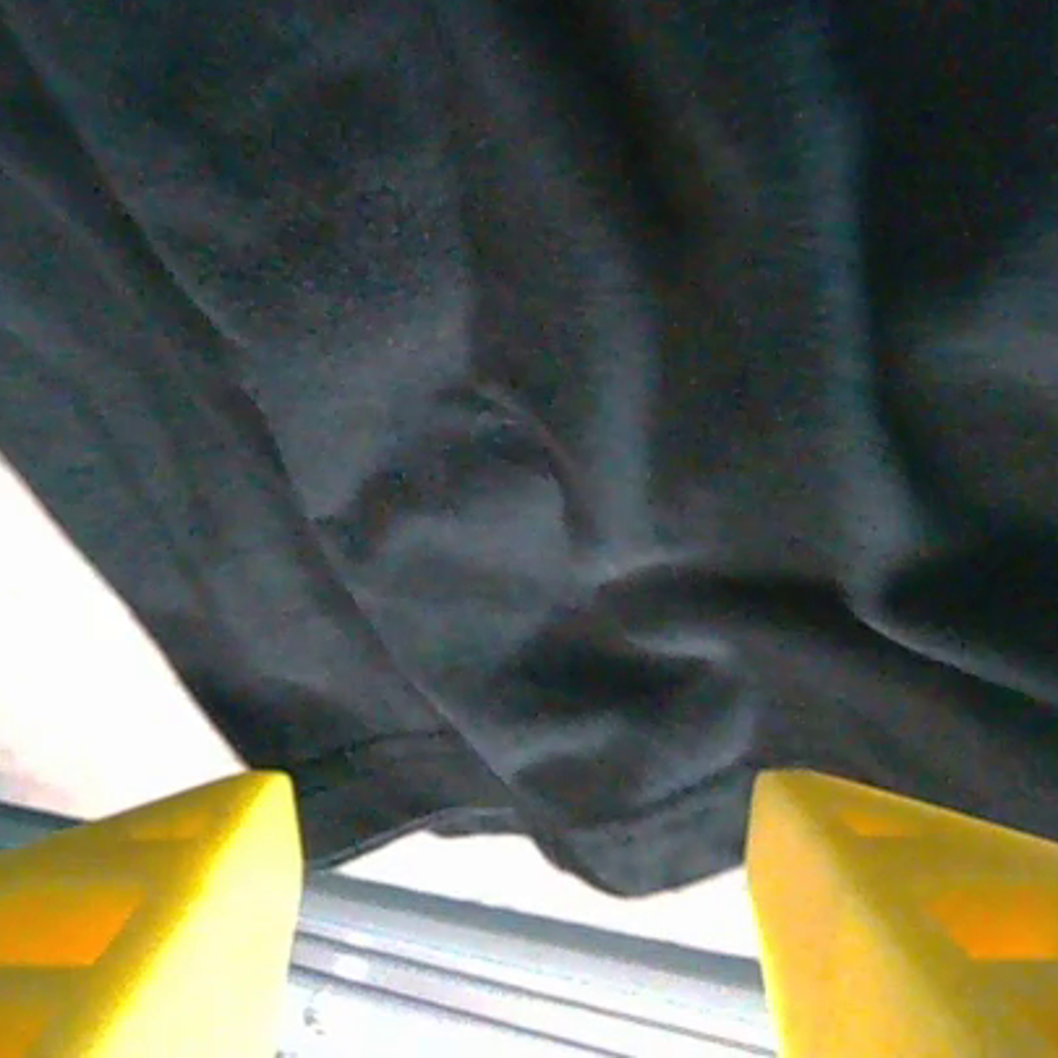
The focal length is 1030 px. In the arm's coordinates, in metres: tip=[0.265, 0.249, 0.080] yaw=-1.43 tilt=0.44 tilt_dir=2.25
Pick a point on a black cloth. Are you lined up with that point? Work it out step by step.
Black cloth: pixel (544, 267)
Where the gripper would land: (702, 399)
Gap right in the image ≈ -0.024 m
Gap up in the image ≈ 0.017 m
Image right, in the arm's axes = (cos(yaw), sin(yaw)) = (cos(-1.43), sin(-1.43)) = (0.140, -0.990)
Image up, in the arm's axes = (-sin(yaw), cos(yaw)) = (0.990, 0.140)
Move = gap right · image right + gap up · image up = -0.024 · (0.140, -0.990) + 0.017 · (0.990, 0.140) = (0.013, 0.026) m
Goal = tip + move = (0.265, 0.249) + (0.013, 0.026) = (0.278, 0.275) m
Length of the move = √(0.013² + 0.026²) = 0.029 m
Lined up (within 0.02 m)? 0.029 ≥ 0.02, so no
